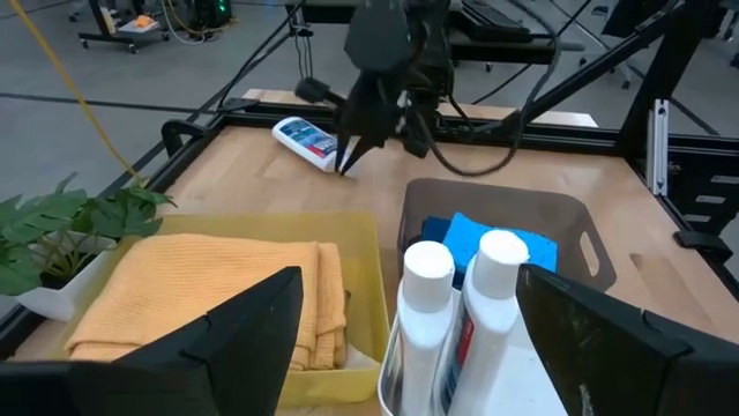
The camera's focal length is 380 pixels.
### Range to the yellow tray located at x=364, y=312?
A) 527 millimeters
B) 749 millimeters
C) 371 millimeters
C

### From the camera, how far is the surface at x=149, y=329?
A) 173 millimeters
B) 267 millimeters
B

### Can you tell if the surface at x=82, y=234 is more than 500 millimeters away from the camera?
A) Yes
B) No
B

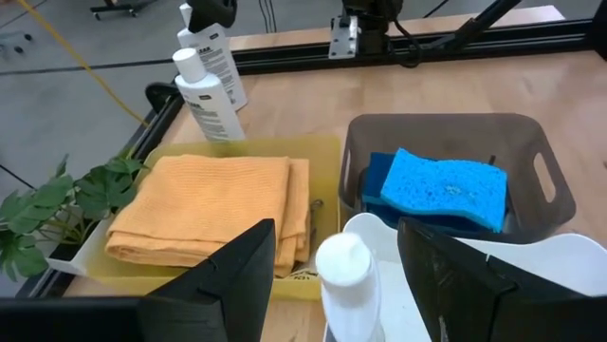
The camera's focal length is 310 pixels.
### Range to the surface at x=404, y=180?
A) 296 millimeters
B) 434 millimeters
A

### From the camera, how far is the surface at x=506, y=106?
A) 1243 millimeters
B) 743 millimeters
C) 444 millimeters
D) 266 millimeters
C

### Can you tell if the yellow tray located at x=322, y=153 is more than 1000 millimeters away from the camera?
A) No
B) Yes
A

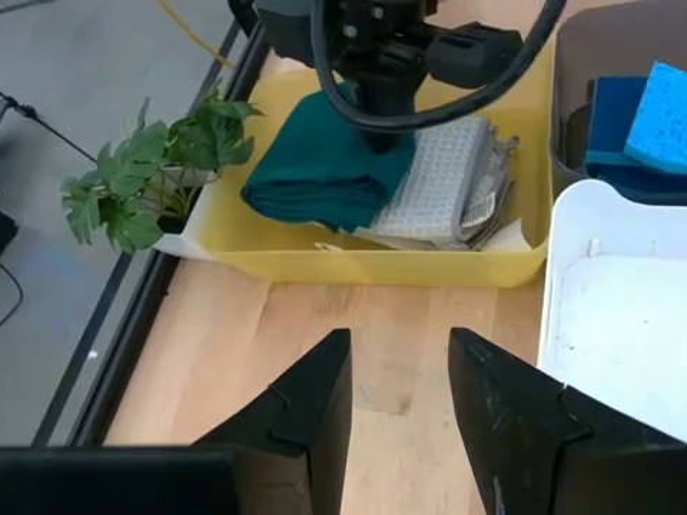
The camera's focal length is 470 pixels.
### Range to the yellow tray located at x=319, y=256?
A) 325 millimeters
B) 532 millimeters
A

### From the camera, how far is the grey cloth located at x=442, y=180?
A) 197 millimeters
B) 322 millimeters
B

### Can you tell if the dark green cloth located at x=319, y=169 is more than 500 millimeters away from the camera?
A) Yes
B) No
B

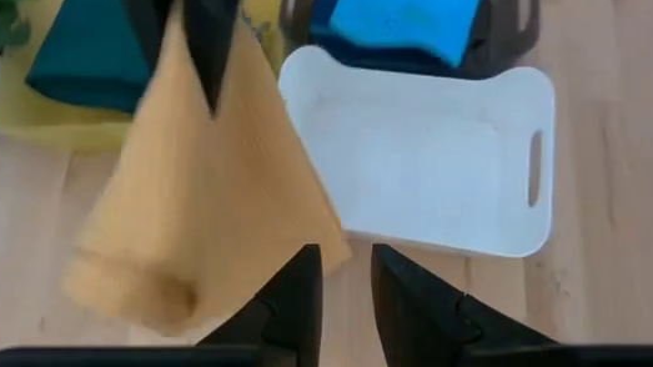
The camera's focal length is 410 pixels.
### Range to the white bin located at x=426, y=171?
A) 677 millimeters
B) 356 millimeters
B

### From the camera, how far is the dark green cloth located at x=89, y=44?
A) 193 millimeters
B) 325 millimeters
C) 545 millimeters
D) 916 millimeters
B

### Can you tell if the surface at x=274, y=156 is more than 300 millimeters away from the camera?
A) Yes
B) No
B

